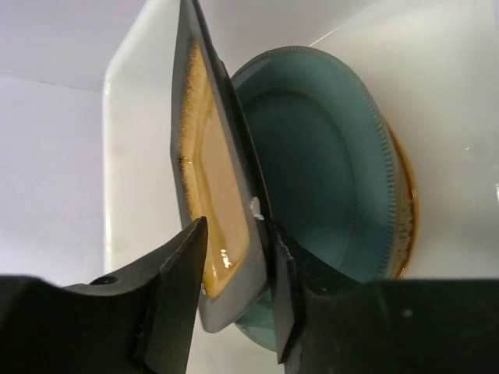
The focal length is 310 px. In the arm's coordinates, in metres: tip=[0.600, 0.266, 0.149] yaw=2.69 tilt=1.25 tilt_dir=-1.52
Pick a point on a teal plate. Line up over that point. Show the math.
Teal plate: at (327, 156)
Where the gripper would land: (321, 225)
Offset right in the picture ≈ 0.007 m
Offset up in the picture ≈ 0.040 m
Picture right, in the arm's axes = (cos(yaw), sin(yaw)) = (cos(2.69), sin(2.69)) = (-0.900, 0.436)
Picture up, in the arm's axes = (-sin(yaw), cos(yaw)) = (-0.436, -0.900)
Move = offset right * picture right + offset up * picture up = 0.007 * (-0.900, 0.436) + 0.040 * (-0.436, -0.900) = (-0.024, -0.033) m
New position = tip + move = (0.600, 0.266) + (-0.024, -0.033) = (0.576, 0.233) m
Distance to move = sqrt((-0.024)^2 + (-0.033)^2) = 0.041 m
Lined up before the move (within 0.02 m)? 0.041 >= 0.02, so no
